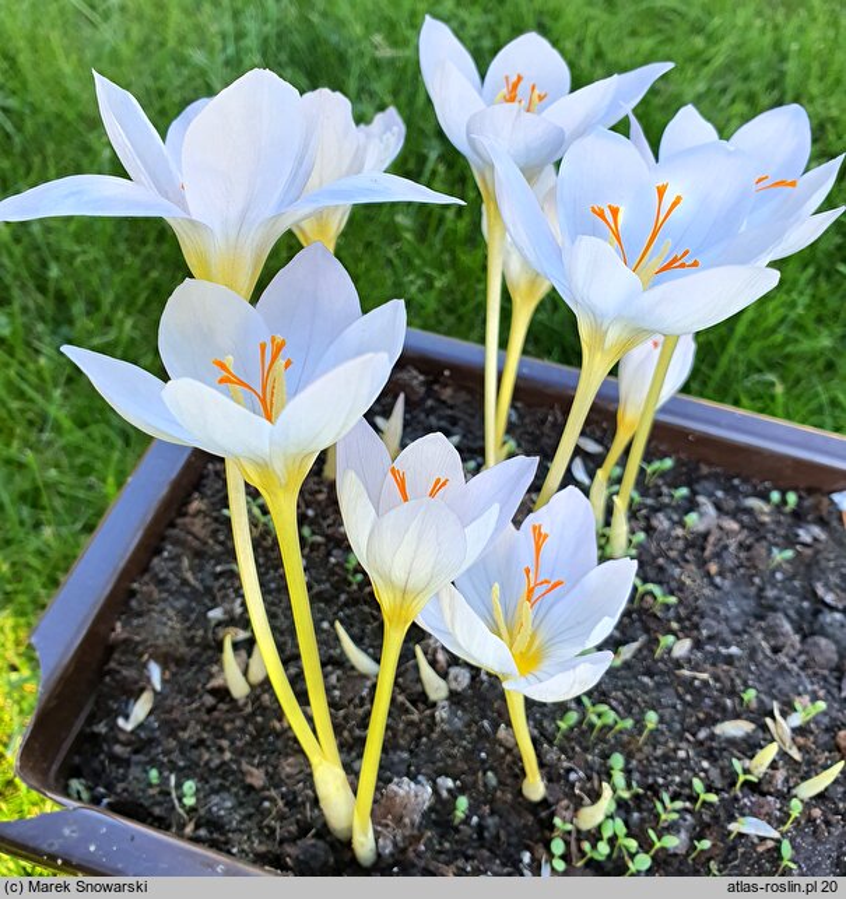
- How wide is the orange stigma near x=653, y=234 where the fingers would close on it? In metres, please. Digits only.
= 0.023
- Work out how far the crocus petal near x=365, y=195 is from the camera's viewpoint. In metres, please. Digits only.
= 0.350
